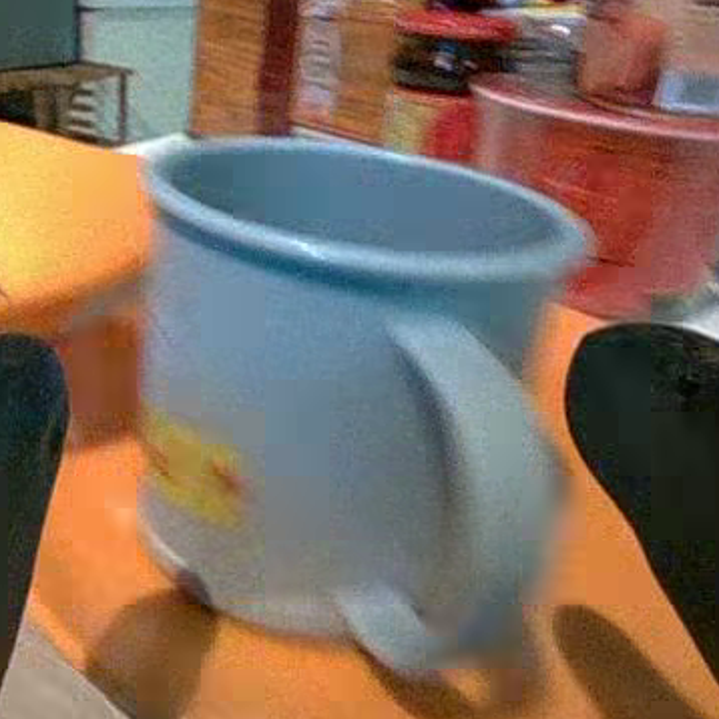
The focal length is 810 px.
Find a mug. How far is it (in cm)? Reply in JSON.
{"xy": [352, 476], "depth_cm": 13.2}
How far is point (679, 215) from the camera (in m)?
0.31
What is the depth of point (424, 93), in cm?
40.4
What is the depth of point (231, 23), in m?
0.51
